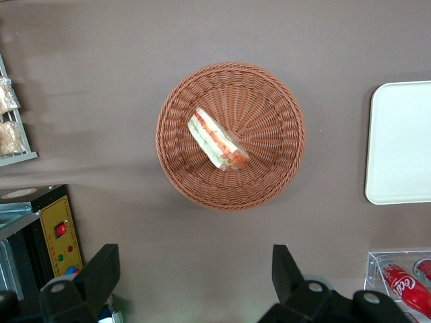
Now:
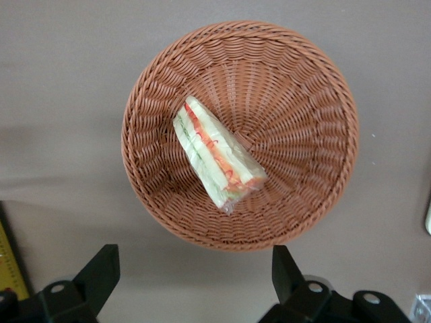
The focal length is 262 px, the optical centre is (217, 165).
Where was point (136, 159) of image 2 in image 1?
[164, 147]
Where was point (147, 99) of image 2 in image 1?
[172, 109]
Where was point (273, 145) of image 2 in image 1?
[253, 137]
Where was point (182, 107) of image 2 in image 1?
[193, 114]
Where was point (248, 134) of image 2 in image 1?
[236, 131]
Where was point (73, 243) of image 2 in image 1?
[114, 215]
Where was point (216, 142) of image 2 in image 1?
[215, 132]
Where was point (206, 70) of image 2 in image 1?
[208, 91]
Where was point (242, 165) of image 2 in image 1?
[232, 144]
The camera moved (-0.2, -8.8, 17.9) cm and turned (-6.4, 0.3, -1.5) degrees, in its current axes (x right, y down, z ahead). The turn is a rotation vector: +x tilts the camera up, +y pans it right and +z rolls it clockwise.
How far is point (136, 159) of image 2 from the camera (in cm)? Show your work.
Same point in image 1: (164, 147)
Lens distortion: small
With the camera's turn undone = (164, 147) rotated by (6.4, -0.3, 1.5) degrees = (163, 116)
Disparity in y = 116 - 159 = -43 px
Pixels from centre = 116 - 165 = -49 px
Depth = (focal length * move down - pixels from centre * move ahead) / disparity = (262 * (-8.8) - (-49) * 17.9) / (-43) = (-2305.6 - (-877.1)) / (-43) = -1428.5 / (-43) = 33.2 cm
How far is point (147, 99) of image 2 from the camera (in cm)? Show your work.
Same point in image 1: (172, 109)
Lens distortion: small
With the camera's turn undone = (172, 109) rotated by (6.4, -0.3, 1.5) degrees = (171, 76)
Disparity in x = 171 - 147 = 24 px
Pixels from centre = 171 - 217 = -46 px
Depth = (focal length * move right - pixels from centre * move ahead) / disparity = (262 * (-0.2) - (-46) * 17.9) / 24 = (-52.4 - (-823.4)) / 24 = 771 / 24 = 32.1 cm
